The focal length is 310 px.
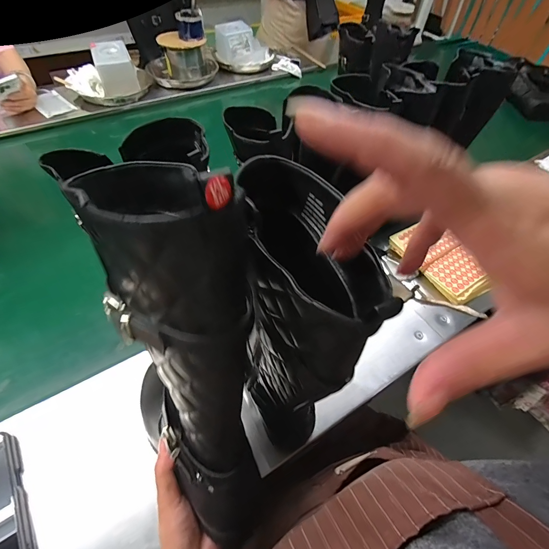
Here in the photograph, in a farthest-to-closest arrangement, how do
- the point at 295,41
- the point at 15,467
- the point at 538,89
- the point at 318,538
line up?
1. the point at 295,41
2. the point at 538,89
3. the point at 15,467
4. the point at 318,538

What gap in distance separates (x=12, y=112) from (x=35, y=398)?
0.910 m

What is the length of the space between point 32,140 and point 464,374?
132.0 centimetres

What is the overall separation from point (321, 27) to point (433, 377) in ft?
4.986

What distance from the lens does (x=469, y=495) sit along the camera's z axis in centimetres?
20.6

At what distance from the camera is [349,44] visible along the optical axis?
2.115 ft

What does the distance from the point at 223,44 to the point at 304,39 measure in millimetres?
498

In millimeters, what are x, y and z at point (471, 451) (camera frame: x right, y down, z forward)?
(790, 710, 1234)

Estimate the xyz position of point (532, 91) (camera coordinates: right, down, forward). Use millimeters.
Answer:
(889, -630, 1060)

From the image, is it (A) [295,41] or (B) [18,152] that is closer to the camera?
(B) [18,152]

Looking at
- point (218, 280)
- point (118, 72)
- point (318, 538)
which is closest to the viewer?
point (218, 280)

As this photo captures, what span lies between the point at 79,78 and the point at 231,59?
0.525 metres

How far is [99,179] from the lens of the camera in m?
0.225

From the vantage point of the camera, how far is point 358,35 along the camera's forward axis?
641 mm

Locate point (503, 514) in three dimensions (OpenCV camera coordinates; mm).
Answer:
(139, 145, 186)

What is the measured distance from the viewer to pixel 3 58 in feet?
3.356

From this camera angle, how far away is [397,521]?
8.19 inches

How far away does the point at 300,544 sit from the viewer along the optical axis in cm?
23.0

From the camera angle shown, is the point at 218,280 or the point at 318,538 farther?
the point at 318,538

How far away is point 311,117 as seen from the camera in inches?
4.02

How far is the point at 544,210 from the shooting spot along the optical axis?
107 mm

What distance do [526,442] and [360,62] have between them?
4.529 feet

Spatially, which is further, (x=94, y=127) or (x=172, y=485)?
(x=94, y=127)
